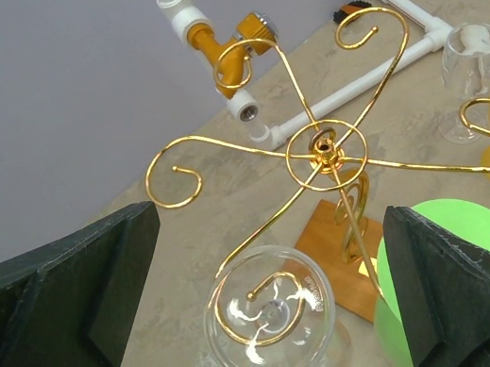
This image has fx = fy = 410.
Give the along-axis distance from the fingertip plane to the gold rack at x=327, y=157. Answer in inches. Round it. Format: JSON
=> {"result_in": 4}
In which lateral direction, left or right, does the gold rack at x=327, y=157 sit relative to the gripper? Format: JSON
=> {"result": "right"}
